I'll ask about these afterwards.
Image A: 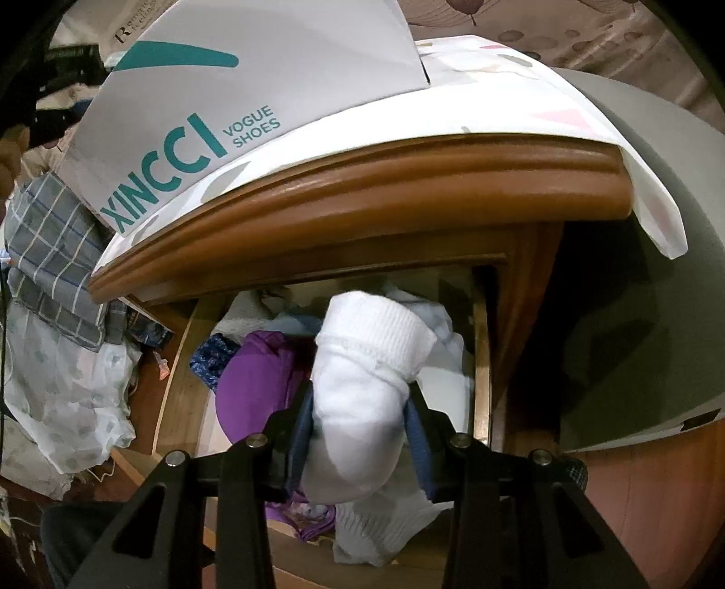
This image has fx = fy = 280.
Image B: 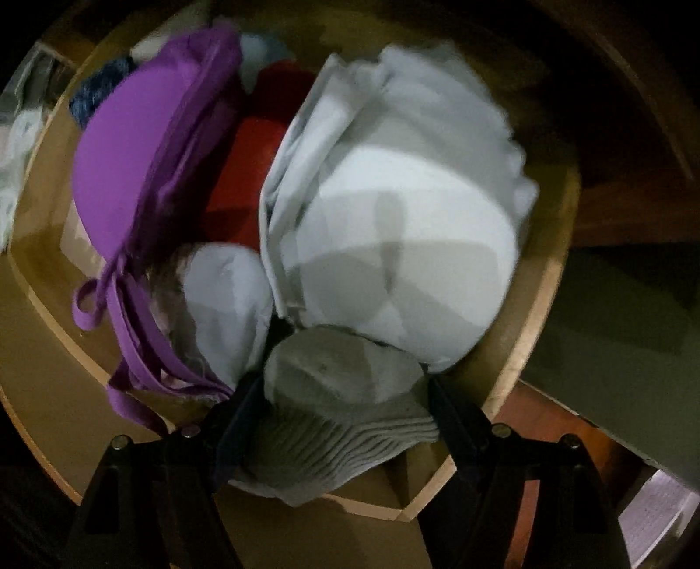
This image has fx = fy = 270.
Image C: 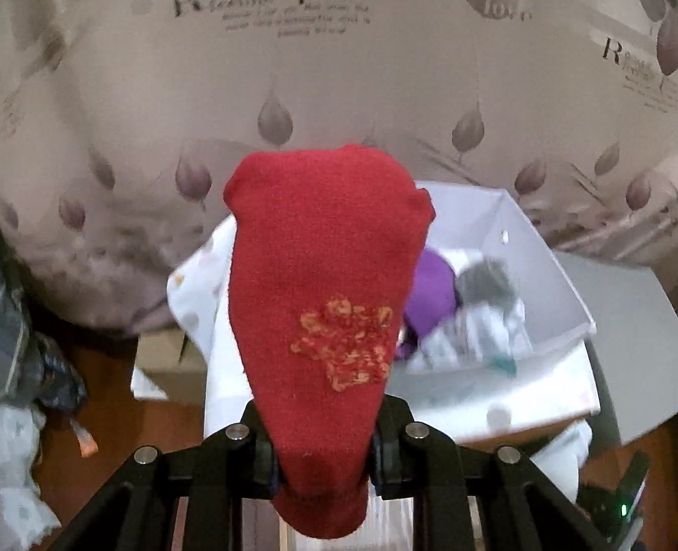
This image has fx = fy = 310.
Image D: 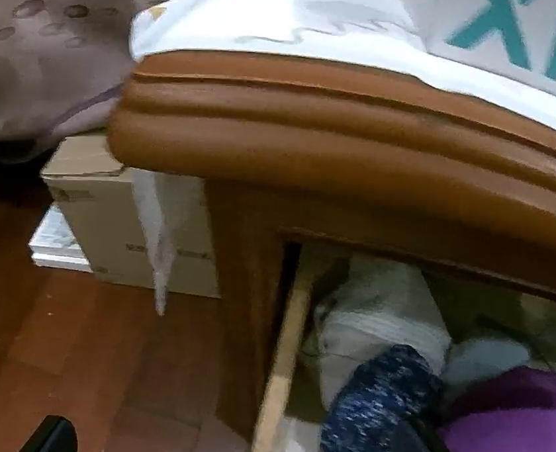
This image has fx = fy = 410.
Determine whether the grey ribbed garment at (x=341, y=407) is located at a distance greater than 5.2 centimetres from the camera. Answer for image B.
Yes.
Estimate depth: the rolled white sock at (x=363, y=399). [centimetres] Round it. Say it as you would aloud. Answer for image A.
Ten centimetres.
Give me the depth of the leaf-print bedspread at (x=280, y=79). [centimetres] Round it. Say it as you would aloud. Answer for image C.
Thirty-five centimetres.
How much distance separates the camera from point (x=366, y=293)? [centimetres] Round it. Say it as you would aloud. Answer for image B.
Eleven centimetres.
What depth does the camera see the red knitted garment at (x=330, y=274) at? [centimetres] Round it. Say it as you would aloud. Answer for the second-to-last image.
Eight centimetres.
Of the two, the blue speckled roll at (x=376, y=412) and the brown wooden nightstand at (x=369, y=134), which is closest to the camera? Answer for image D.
The brown wooden nightstand.
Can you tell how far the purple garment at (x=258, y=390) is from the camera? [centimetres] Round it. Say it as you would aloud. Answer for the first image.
Twenty-one centimetres.
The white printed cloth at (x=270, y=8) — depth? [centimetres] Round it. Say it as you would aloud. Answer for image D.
Fourteen centimetres.
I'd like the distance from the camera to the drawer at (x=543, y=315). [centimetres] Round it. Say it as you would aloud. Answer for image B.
Ten centimetres.
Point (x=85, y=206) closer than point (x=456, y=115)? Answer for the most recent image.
No.
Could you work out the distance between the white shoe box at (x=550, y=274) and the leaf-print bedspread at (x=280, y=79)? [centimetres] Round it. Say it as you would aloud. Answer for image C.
Forty-one centimetres.
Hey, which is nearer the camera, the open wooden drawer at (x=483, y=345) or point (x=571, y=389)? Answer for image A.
The open wooden drawer at (x=483, y=345).
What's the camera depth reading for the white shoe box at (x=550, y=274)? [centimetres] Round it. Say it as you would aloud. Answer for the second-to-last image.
Twenty-nine centimetres.
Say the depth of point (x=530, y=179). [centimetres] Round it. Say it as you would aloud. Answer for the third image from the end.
Thirteen centimetres.
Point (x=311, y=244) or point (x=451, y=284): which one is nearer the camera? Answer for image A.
Point (x=311, y=244).
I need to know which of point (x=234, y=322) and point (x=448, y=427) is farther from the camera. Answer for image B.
Point (x=234, y=322).
